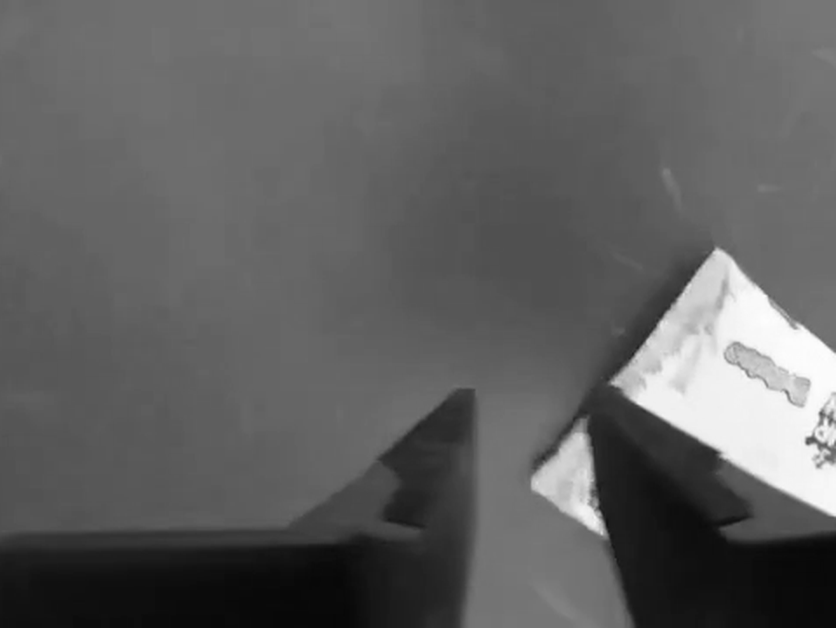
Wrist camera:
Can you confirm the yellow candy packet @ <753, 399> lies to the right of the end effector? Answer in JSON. {"answer": true}
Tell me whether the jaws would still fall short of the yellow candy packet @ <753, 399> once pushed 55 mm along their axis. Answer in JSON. {"answer": false}
